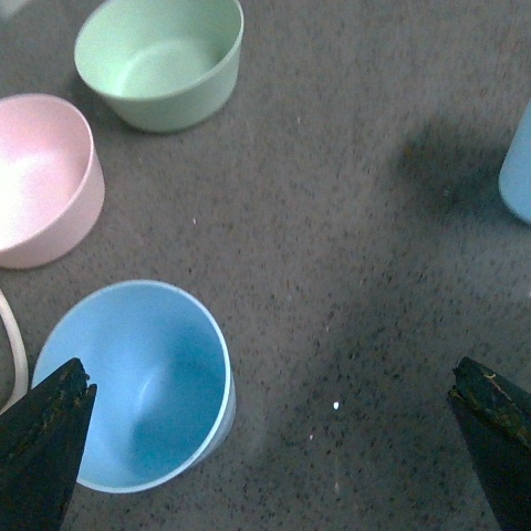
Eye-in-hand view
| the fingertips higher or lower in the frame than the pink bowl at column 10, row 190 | lower |
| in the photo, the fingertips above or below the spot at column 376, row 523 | above |
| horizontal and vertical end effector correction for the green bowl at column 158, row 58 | 6cm to the left, 4cm up |
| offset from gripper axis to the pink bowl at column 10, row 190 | 16cm to the left, 4cm down |
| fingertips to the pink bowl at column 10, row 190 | 28cm |
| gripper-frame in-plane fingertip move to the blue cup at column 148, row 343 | 5cm to the left, 7cm down |
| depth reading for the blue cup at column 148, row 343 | 22cm |
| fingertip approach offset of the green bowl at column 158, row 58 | 32cm |
